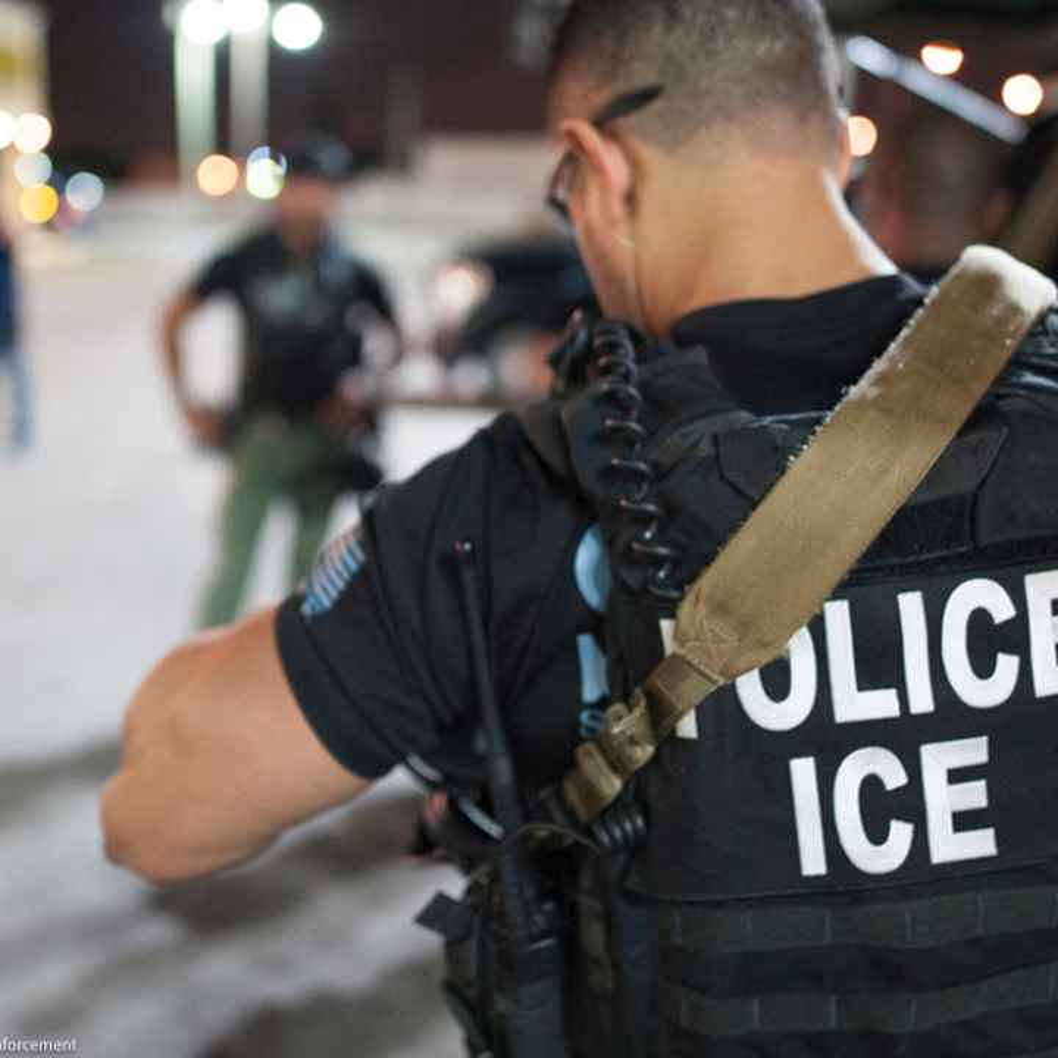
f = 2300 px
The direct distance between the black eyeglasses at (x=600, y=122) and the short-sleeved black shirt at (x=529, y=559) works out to 1.0 ft.
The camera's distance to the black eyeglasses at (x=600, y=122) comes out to 5.1 ft.
